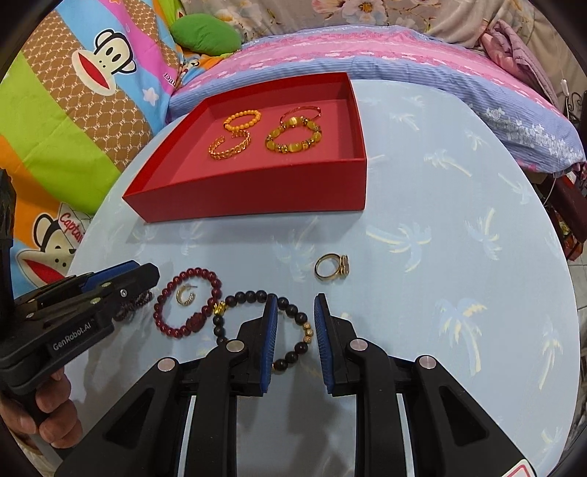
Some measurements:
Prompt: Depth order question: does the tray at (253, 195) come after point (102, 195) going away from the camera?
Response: no

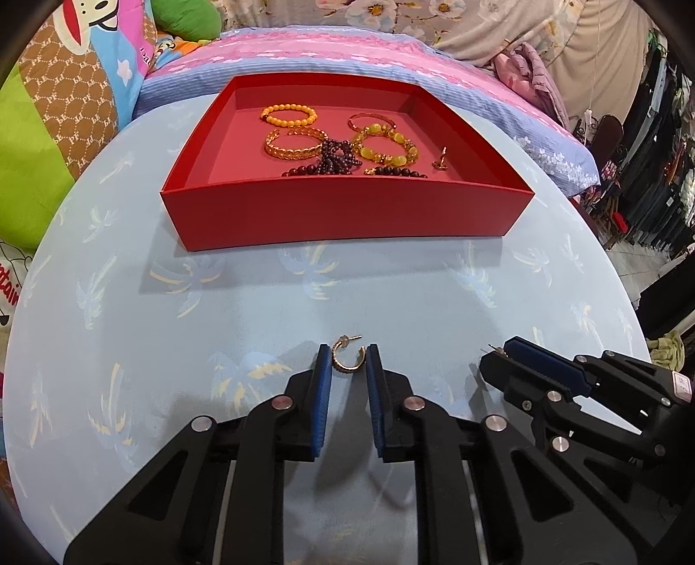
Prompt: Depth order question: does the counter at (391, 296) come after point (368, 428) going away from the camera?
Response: yes

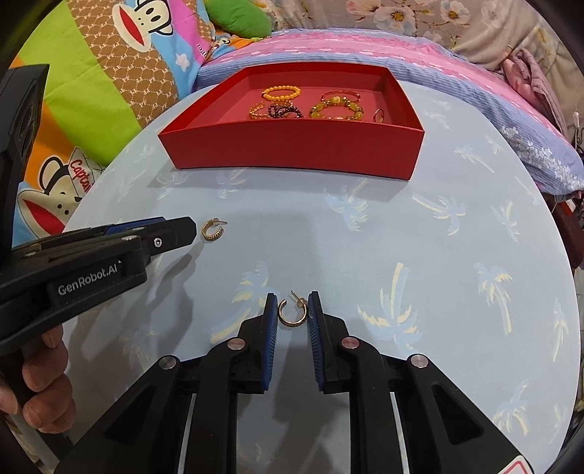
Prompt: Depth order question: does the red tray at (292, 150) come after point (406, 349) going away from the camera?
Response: yes

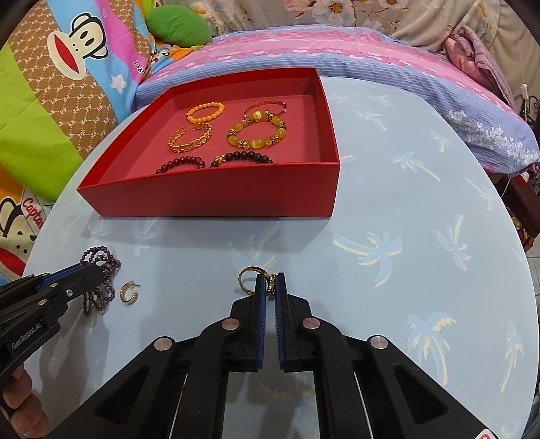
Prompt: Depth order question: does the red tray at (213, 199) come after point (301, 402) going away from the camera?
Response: yes

